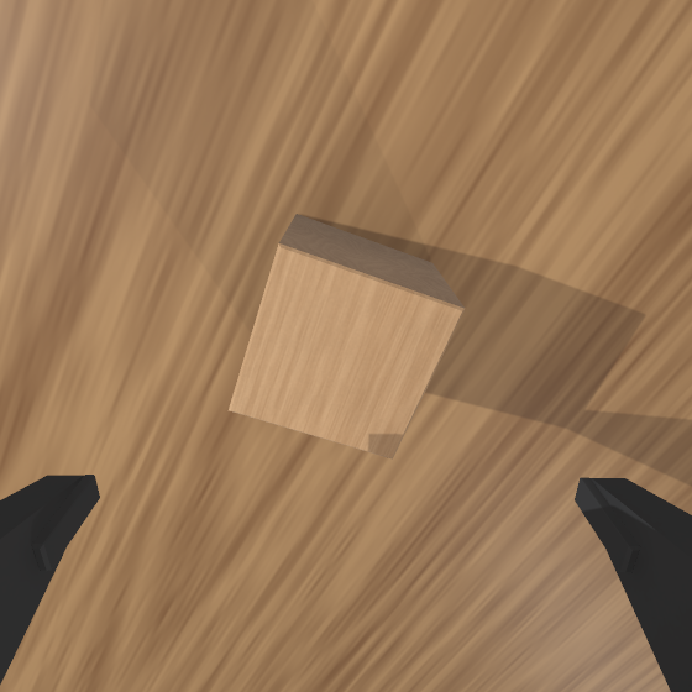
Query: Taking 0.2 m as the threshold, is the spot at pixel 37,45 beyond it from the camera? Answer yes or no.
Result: no
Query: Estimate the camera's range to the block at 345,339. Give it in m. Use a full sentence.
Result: Seen from the camera, the block at 345,339 lies at a depth of 0.12 m.
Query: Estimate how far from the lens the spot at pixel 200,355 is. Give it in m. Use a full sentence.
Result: The depth at the spot at pixel 200,355 is 0.18 m.
